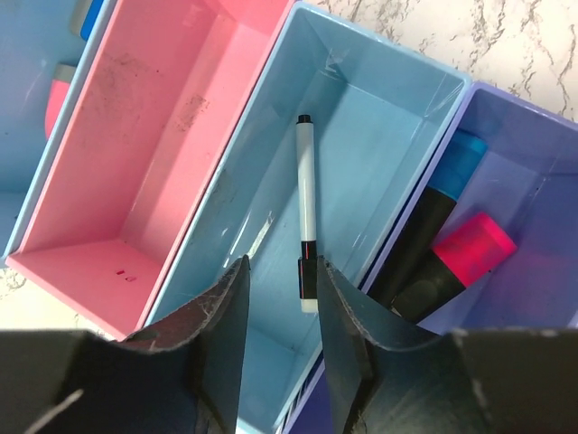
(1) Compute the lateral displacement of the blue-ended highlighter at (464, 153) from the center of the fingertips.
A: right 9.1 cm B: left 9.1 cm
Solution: A
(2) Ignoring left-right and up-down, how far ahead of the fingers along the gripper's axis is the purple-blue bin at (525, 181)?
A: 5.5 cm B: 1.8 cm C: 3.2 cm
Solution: A
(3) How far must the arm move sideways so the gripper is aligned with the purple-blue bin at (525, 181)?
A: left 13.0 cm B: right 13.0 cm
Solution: B
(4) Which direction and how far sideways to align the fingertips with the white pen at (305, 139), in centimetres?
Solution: right 1.3 cm
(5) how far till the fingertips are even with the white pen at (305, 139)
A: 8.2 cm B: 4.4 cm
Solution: A
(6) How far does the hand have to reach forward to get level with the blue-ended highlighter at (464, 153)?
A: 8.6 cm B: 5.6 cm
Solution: B
